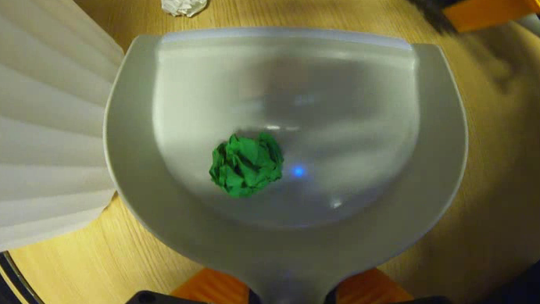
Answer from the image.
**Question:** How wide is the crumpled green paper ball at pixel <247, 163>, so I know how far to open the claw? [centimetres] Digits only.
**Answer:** 4.8

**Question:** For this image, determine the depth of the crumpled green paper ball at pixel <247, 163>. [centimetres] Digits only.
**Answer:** 14.0

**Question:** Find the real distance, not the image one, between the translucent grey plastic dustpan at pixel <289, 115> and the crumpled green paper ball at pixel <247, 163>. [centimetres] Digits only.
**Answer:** 4.5

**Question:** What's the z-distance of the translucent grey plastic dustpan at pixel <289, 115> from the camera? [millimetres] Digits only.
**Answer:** 158

